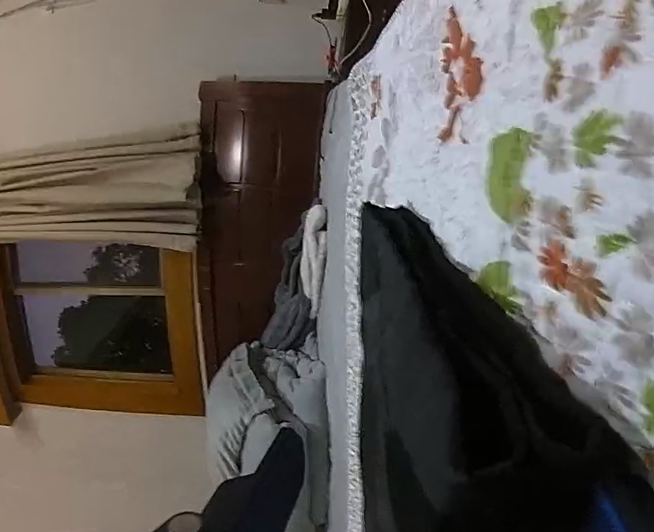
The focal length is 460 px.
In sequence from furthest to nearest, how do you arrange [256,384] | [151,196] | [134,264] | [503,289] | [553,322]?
[134,264]
[151,196]
[256,384]
[503,289]
[553,322]

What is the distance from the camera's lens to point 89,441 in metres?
2.360

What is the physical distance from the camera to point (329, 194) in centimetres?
136.5

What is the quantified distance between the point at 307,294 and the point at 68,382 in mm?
1910

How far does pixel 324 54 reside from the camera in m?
1.884

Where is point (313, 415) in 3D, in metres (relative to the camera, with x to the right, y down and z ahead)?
(-0.054, 0.485, 1.446)

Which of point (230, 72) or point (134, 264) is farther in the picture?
point (134, 264)

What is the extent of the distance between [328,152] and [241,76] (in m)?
0.778

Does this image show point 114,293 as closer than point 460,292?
No

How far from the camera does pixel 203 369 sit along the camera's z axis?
2378 millimetres

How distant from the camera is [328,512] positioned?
1.491 metres

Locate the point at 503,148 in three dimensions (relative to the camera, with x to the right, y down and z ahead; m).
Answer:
(0.053, -0.037, 0.130)

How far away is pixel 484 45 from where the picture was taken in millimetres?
153

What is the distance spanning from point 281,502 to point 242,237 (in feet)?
6.694

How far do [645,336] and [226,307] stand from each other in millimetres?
2218

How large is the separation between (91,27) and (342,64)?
140.1 centimetres

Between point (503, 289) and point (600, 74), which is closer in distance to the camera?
point (600, 74)

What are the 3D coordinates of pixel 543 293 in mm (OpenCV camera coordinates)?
(53, 6, 103)

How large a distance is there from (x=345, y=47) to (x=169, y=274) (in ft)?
4.525

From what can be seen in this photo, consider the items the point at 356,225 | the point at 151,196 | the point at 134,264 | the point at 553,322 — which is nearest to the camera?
the point at 553,322

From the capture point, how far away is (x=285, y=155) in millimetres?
1948

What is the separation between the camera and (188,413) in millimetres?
2469

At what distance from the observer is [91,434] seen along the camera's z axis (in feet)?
7.821
